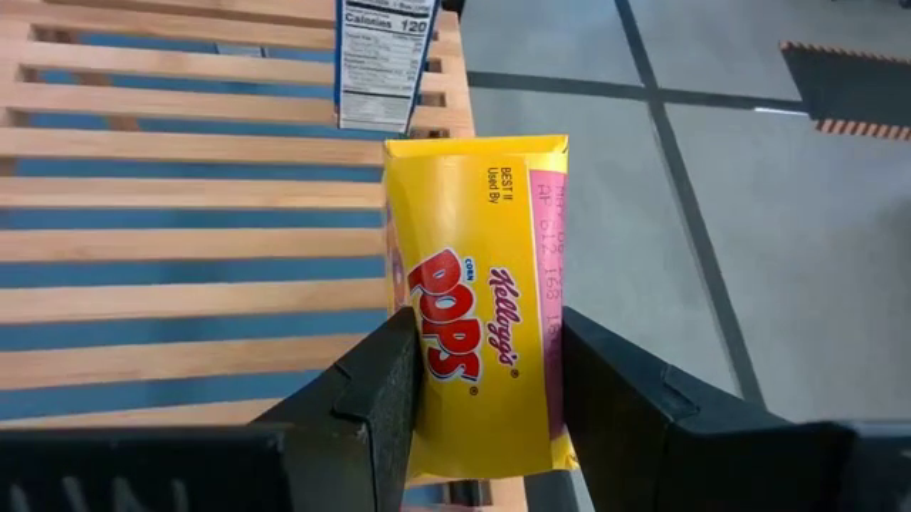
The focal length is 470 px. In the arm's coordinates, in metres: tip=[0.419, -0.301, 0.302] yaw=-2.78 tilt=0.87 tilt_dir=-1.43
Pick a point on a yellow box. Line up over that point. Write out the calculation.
Yellow box: at (476, 297)
Going straight down, the gripper lands at: (497, 333)
Error right in the image ≈ -0.010 m
Error up in the image ≈ 0.001 m
Image right, in the arm's axes = (cos(yaw), sin(yaw)) = (cos(-2.78), sin(-2.78)) = (-0.935, -0.354)
Image up, in the arm's axes = (-sin(yaw), cos(yaw)) = (0.354, -0.935)
Move = error right × image right + error up × image up = -0.010 × (-0.935, -0.354) + 0.001 × (0.354, -0.935) = (0.010, 0.003) m
Goal = tip + move = (0.419, -0.301) + (0.010, 0.003) = (0.429, -0.298) m
Length of the move = √(0.010² + 0.003²) = 0.010 m
Lined up before the move (within 0.02 m)? 0.010 < 0.02, so yes
